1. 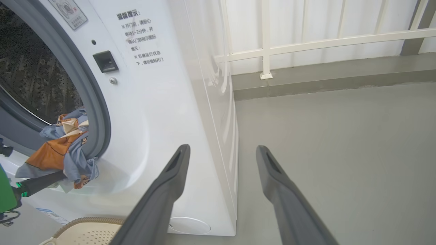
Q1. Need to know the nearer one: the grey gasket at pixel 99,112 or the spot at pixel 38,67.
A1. grey gasket at pixel 99,112

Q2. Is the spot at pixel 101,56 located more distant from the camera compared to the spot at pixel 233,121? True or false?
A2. False

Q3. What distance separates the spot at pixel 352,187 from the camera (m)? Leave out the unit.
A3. 0.454

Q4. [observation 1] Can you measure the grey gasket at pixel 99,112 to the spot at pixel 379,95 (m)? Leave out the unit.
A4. 1.127

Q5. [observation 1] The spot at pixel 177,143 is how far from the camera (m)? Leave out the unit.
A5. 0.217

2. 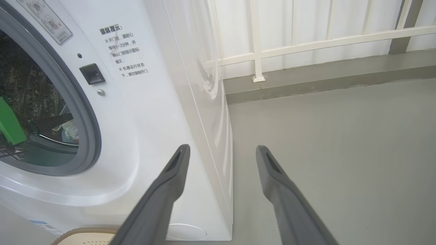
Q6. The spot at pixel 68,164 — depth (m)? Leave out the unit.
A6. 0.287

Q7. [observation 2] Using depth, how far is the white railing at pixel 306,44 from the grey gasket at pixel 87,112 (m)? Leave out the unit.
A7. 0.977

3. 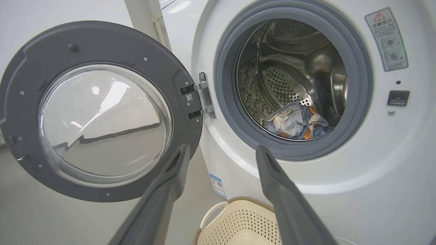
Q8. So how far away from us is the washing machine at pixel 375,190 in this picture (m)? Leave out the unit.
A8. 0.268

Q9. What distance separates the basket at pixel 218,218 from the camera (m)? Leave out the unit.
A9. 0.473

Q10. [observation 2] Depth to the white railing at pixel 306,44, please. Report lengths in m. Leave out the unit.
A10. 0.848

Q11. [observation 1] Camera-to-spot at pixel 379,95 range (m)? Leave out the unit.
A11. 0.796

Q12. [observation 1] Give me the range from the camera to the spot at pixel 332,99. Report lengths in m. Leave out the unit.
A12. 0.838

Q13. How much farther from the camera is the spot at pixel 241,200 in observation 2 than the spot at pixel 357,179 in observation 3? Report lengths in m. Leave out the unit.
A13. 0.199

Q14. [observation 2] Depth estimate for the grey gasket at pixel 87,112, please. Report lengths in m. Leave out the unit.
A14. 0.214

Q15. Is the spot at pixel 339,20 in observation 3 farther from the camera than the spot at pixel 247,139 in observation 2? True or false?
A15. False

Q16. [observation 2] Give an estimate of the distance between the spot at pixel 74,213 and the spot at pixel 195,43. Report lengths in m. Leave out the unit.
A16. 0.442

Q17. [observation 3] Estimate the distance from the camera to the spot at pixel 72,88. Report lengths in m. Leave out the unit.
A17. 0.326

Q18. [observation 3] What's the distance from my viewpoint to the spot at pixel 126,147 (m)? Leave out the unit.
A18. 0.397

